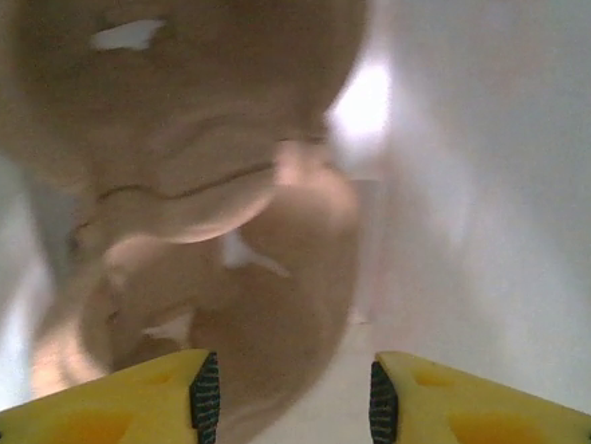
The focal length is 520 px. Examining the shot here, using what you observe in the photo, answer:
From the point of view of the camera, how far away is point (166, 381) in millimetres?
78

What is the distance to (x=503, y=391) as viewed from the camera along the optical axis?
75mm

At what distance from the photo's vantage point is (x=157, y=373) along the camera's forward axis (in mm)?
81

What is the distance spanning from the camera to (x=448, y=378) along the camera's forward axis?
0.079 meters

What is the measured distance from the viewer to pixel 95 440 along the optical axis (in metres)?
0.074

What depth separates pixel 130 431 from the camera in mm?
65

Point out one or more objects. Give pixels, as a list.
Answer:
- brown pulp cup carrier (193, 130)

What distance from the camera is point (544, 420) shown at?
6.8 cm

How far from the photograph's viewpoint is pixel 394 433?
7.7cm
